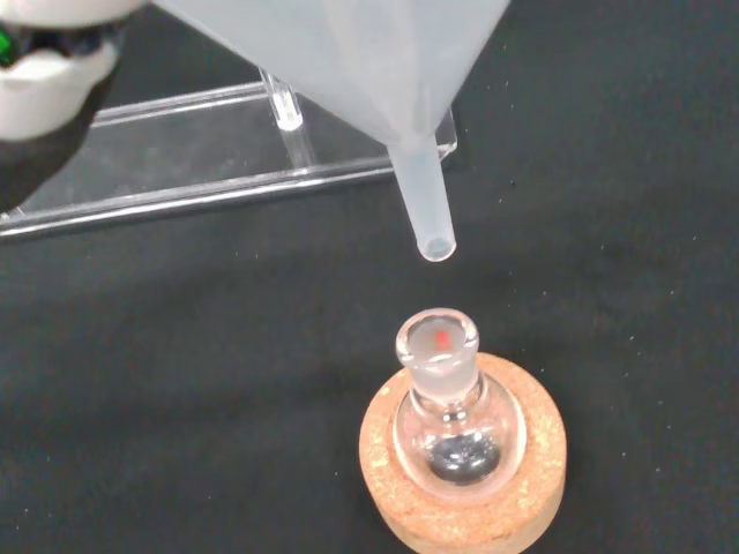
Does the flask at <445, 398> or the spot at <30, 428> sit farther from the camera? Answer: the spot at <30, 428>
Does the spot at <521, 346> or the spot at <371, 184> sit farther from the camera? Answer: the spot at <371, 184>
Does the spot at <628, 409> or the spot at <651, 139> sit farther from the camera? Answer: the spot at <651, 139>
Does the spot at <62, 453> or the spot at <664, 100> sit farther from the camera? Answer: the spot at <664, 100>
